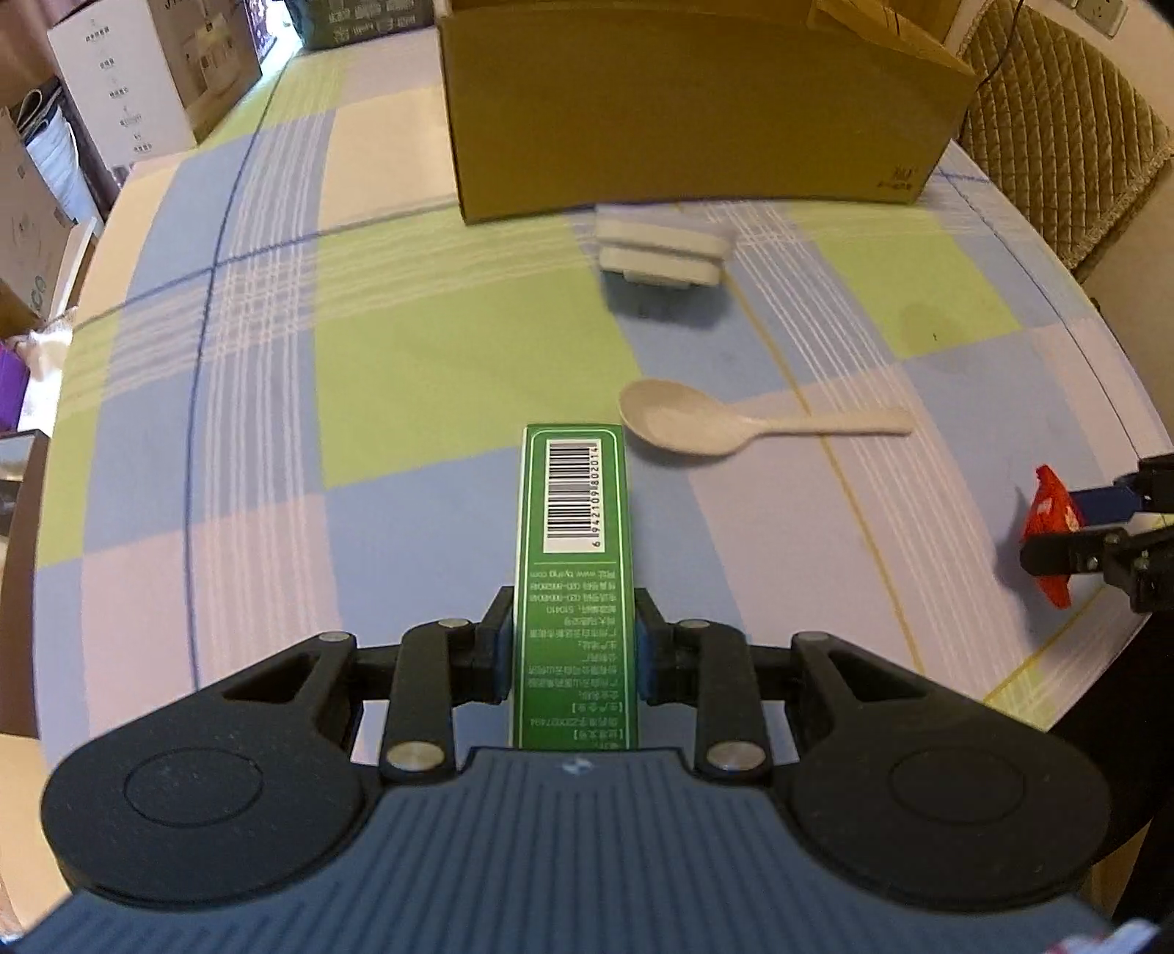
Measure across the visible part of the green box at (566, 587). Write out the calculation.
Actual span ≈ 2.6 cm
Edges: (516, 588), (632, 586)
Apparent span = sqrt((632 - 516)^2 + (588 - 586)^2) = 116 px
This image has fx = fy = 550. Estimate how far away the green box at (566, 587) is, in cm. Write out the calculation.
Distance = focal length * actual span / apparent span = 550 * 2.6 / 116 = 12.3 cm
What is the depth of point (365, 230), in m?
0.283
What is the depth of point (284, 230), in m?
0.283
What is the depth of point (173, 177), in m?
0.310
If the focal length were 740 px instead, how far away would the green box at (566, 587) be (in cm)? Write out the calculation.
Distance = focal length * actual span / apparent span = 740 * 2.6 / 116 = 16.6 cm
